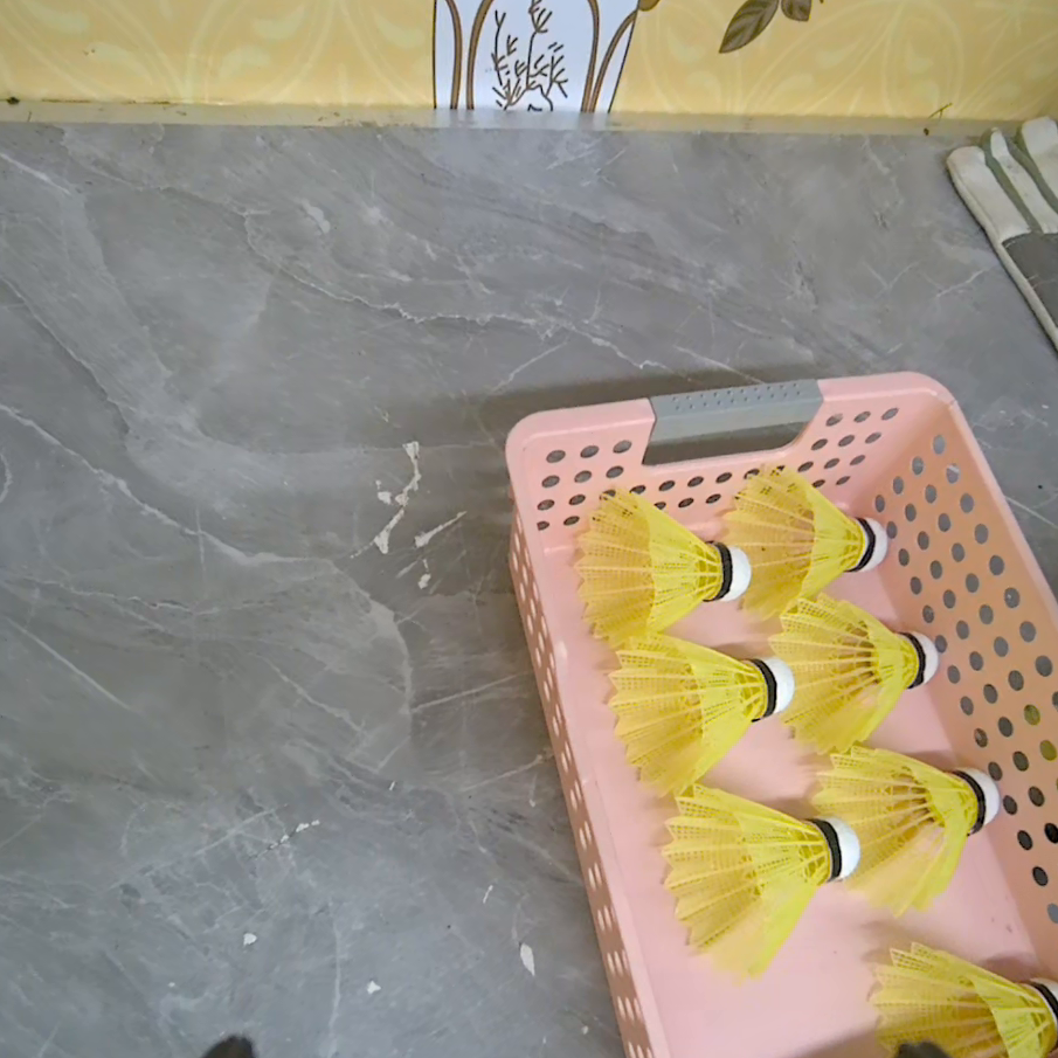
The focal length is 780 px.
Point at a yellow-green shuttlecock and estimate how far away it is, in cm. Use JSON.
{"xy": [747, 856], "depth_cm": 30.0}
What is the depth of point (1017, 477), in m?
0.455
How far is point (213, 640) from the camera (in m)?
0.336
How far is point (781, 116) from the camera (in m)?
0.545
